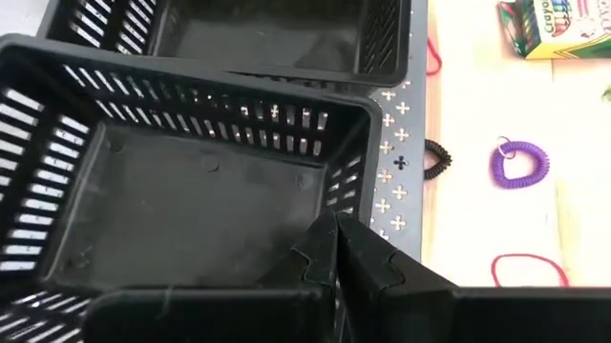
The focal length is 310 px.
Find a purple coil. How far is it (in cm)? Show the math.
Location: (512, 147)
Endpoints: (491, 164), (549, 164)
Size in pixels = 549 − 491 = 58 px
Actual size ≈ 5.4 cm
Distance = focal length × actual size / size in pixels = 310 × 5.4 / 58 = 28.9 cm
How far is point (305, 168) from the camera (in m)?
0.165
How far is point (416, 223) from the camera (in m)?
0.157
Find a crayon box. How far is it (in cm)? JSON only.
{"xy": [557, 29], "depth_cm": 30.2}
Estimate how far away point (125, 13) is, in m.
0.165
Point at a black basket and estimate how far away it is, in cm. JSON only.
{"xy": [327, 44], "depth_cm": 18.7}
